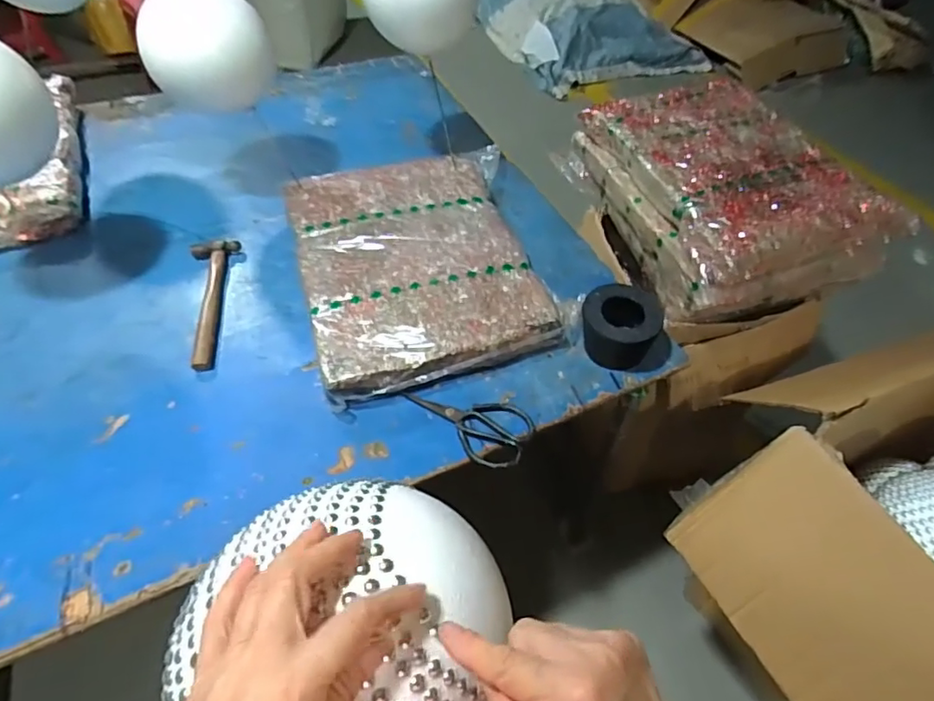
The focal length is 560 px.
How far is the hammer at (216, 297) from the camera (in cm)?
85.4
